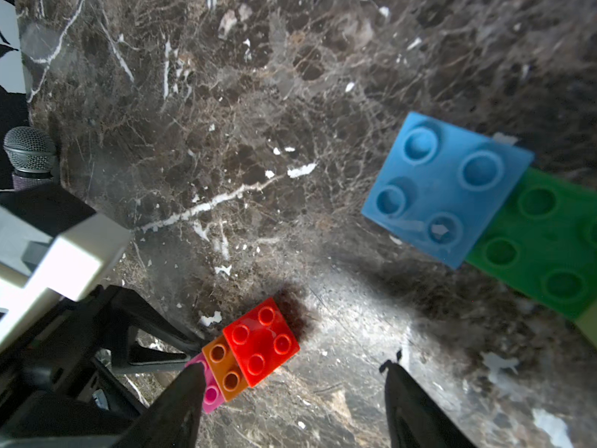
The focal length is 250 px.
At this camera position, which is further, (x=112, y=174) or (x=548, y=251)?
(x=112, y=174)

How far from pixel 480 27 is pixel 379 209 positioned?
0.077m

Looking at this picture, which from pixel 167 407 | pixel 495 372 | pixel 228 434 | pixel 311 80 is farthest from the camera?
pixel 228 434

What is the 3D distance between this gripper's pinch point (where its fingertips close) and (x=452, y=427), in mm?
52

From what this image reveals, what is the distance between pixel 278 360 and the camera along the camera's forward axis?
0.136 metres

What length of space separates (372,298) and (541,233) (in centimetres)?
6.9

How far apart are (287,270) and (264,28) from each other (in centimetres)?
13.1

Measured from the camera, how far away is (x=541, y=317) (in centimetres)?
9.3

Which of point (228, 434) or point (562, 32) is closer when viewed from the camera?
point (562, 32)

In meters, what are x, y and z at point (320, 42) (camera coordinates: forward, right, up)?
(0.128, 0.011, 0.084)

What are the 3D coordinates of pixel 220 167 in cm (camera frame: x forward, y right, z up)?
(17.5, -5.5, 3.7)

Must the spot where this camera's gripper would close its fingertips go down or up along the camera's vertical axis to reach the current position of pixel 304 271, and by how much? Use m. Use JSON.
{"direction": "up", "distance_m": 0.027}

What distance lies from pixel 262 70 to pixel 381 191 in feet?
0.371

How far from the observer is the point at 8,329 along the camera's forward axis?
11.4 cm

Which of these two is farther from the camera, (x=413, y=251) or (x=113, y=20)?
(x=113, y=20)

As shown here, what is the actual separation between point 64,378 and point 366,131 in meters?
0.207

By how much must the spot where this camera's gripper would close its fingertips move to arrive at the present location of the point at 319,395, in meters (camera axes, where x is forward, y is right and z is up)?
(0.053, 0.015, -0.042)

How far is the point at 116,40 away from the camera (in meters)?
0.235

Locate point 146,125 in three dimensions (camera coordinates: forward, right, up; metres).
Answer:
(0.221, -0.135, 0.081)

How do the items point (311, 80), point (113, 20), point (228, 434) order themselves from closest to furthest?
point (311, 80) < point (228, 434) < point (113, 20)

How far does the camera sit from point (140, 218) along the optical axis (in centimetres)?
24.3

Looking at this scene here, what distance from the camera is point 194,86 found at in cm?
18.2

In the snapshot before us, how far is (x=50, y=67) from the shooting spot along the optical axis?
338mm

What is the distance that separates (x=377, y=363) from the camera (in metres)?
0.127

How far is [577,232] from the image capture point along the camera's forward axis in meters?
0.072

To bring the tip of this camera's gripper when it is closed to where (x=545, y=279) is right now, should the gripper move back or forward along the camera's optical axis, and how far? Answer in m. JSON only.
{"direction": "back", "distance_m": 0.020}

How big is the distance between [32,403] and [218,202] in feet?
0.435
